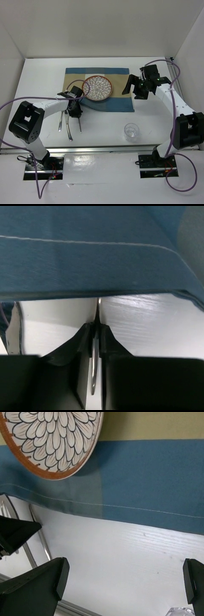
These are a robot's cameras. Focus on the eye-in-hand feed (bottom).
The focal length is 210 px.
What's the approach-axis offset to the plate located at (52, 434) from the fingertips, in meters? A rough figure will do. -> 0.23
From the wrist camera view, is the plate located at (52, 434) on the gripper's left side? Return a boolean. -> True
